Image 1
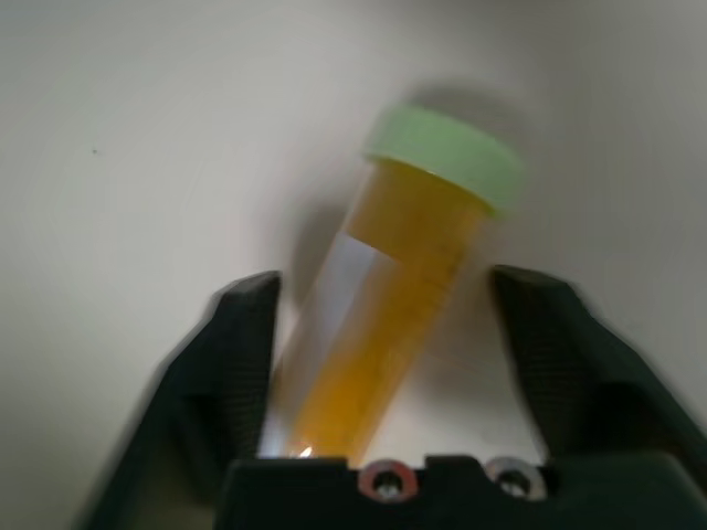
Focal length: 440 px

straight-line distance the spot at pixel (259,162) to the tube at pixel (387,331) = 64 mm
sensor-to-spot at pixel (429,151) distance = 90 mm
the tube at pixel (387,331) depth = 92 mm
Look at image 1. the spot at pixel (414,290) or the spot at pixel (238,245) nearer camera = The spot at pixel (414,290)
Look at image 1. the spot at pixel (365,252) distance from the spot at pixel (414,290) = 13 mm
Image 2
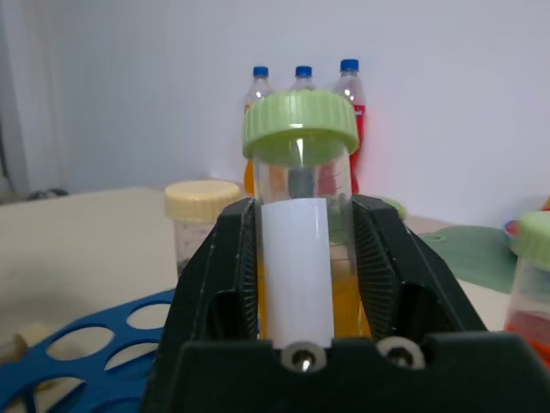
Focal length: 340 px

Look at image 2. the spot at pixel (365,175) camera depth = 616 mm
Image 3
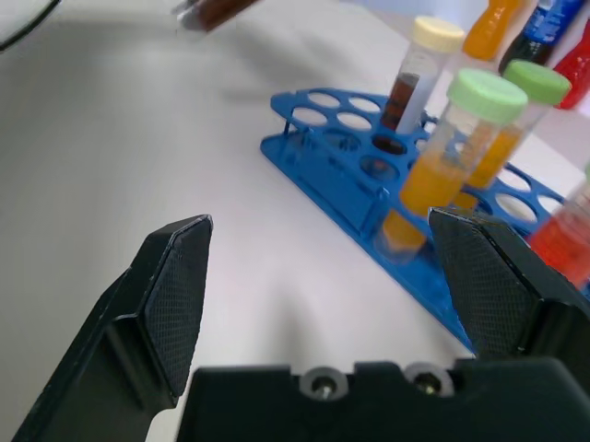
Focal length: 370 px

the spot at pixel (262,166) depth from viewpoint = 294 mm
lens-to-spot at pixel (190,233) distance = 86 mm
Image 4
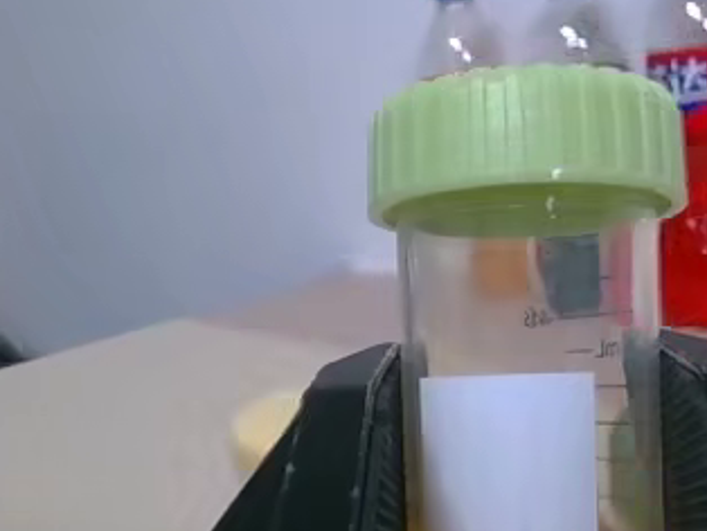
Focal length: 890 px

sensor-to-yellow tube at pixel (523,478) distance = 78 mm
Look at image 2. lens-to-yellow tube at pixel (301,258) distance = 79 mm
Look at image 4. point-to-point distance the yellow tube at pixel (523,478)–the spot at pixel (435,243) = 24 mm
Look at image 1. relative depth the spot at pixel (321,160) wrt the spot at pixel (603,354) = 52 mm
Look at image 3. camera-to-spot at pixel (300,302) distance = 209 mm
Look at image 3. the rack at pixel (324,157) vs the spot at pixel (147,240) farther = The rack at pixel (324,157)
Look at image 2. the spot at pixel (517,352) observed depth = 55 mm
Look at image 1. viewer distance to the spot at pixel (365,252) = 93 mm
